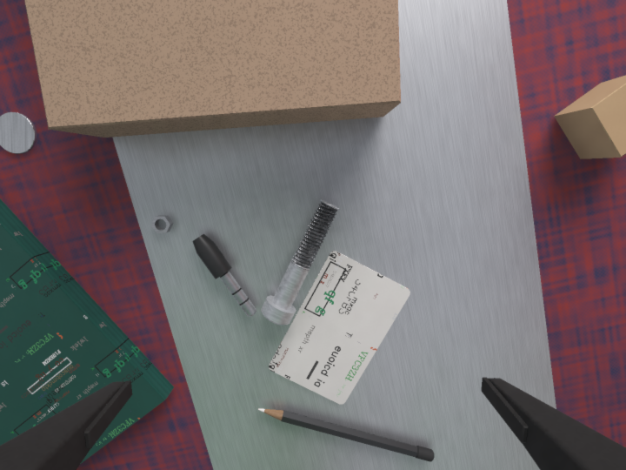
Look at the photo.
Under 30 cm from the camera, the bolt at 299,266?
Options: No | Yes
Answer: Yes
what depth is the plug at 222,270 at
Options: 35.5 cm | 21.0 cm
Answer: 21.0 cm
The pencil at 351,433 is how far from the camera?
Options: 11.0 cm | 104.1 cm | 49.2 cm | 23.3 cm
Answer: 23.3 cm
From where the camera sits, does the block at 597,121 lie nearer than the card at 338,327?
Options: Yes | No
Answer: Yes
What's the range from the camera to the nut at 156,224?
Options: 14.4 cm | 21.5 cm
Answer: 21.5 cm
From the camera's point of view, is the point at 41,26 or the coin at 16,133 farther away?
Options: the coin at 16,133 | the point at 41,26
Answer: the coin at 16,133
